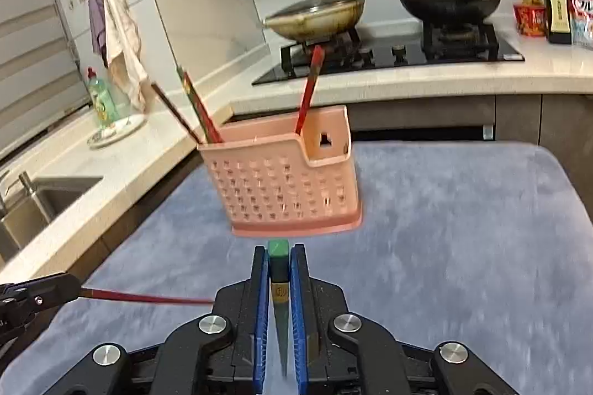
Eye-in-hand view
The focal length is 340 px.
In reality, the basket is 18.1 centimeters wide.
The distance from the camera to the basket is 41.6 centimeters.
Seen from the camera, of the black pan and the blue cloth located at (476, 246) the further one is the black pan.
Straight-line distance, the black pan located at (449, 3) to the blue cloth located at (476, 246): 66.4 centimeters.
